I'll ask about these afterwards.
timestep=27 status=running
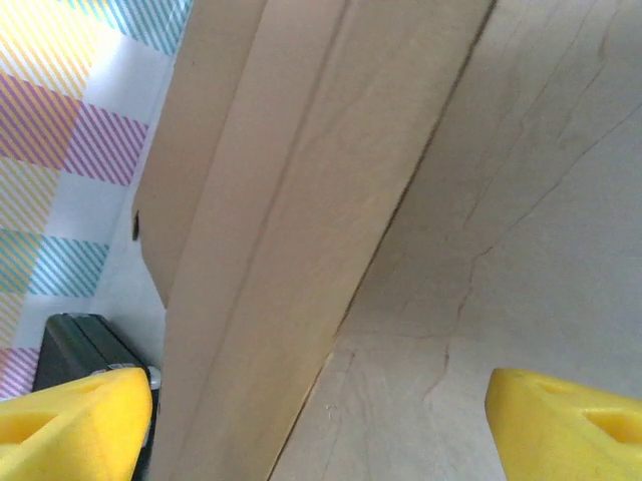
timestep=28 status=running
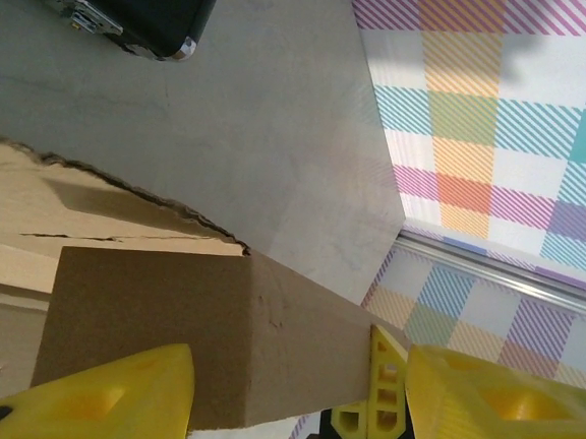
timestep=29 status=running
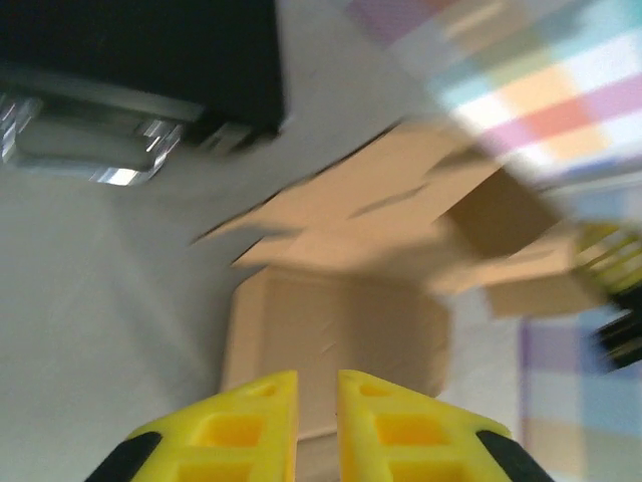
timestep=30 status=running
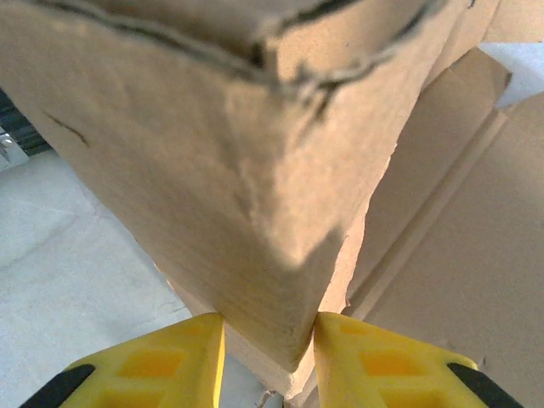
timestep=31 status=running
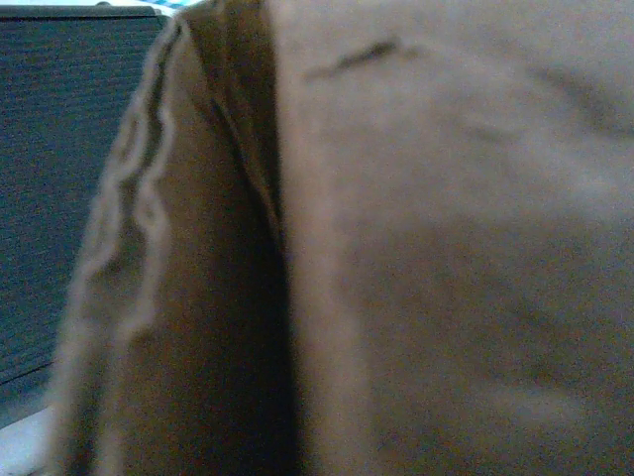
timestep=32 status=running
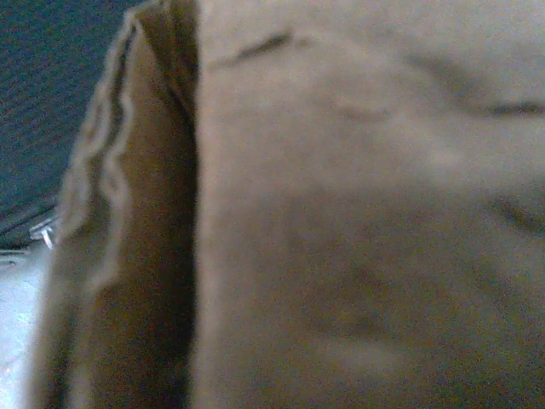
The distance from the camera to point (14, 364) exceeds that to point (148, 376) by 14.9 cm.
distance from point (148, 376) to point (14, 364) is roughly 21.4 cm
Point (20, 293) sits 21.3 cm from the camera.
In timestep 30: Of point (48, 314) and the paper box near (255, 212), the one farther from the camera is point (48, 314).
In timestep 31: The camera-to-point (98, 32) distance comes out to 22.0 cm.
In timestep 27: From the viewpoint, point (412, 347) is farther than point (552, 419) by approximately 11.9 cm.
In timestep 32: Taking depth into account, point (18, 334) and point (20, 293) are 2.6 cm apart.
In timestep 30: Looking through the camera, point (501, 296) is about 20.3 cm away.
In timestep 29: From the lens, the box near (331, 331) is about 41.4 cm away.
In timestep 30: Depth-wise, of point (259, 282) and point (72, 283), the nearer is point (259, 282).
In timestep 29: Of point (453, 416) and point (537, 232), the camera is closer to point (453, 416).
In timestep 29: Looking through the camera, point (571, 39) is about 51.2 cm away.
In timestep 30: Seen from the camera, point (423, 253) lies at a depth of 20.7 cm.
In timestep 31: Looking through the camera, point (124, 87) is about 21.6 cm away.
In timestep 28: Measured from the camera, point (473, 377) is 7.2 cm away.
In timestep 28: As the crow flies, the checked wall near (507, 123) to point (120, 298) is 51.4 cm.
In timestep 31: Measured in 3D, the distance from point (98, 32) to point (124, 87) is 3.8 cm.
